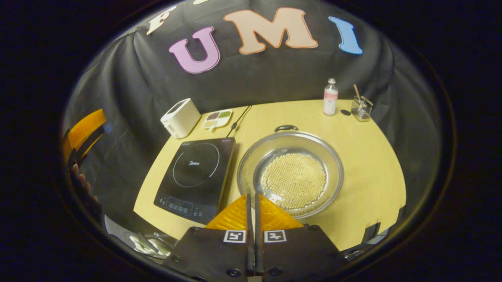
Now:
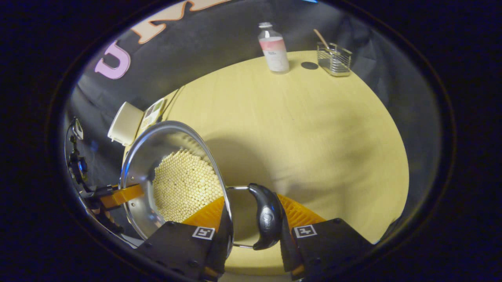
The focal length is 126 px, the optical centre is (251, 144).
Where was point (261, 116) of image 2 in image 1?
[322, 138]
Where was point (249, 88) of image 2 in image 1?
[312, 121]
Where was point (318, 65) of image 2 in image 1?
[351, 113]
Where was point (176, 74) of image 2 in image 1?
[249, 94]
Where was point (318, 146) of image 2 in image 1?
[353, 156]
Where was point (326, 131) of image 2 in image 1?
[356, 150]
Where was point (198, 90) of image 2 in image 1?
[269, 113]
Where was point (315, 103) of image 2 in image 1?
[349, 135]
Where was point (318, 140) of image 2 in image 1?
[352, 153]
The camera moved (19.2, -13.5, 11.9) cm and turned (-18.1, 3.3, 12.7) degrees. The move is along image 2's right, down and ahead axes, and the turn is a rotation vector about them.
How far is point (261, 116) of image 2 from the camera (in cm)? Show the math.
Match in image 1: (322, 138)
Lens distortion: too large to triangulate
Estimated depth ≈ 27.0 cm
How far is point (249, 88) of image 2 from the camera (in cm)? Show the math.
Match in image 1: (312, 121)
Lens distortion: too large to triangulate
Estimated depth ≈ 31.8 cm
